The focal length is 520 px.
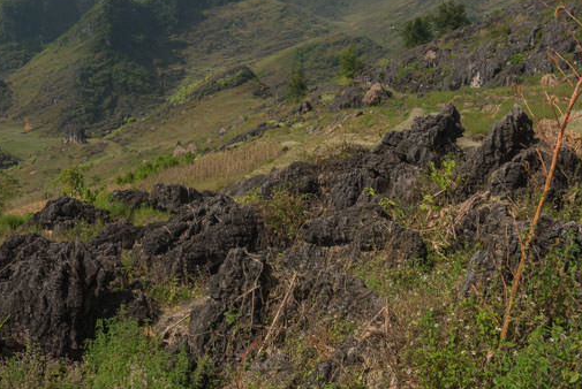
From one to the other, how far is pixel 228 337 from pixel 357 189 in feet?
17.1

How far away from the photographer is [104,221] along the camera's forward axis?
48.4ft

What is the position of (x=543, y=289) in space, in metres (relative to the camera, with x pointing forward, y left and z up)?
(5.45, -2.36, -0.86)

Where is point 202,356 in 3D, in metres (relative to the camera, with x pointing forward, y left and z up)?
(7.15, 1.22, -2.12)

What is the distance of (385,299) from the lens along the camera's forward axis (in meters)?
6.44

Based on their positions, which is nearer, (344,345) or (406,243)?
(344,345)

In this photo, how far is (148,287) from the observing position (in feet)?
32.2

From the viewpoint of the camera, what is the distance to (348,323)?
6.55 m

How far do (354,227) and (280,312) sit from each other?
2587mm

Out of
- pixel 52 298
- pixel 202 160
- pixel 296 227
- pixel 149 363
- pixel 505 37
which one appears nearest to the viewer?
pixel 149 363

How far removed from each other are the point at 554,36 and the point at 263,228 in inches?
1659

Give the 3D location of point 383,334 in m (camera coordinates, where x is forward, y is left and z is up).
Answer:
(5.69, -0.90, -1.39)

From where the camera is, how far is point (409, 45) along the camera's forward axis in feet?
254

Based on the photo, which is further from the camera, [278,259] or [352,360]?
[278,259]

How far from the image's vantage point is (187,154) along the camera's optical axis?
34749 mm

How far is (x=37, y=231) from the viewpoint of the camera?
13.7 meters

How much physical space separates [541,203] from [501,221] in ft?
10.9

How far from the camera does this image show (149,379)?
249 inches

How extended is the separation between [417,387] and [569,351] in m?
1.25

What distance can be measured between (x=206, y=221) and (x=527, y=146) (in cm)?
707

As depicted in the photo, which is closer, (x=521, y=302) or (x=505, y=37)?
(x=521, y=302)

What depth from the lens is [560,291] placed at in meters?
5.48

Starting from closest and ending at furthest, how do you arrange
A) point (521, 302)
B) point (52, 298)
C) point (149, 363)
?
point (521, 302), point (149, 363), point (52, 298)
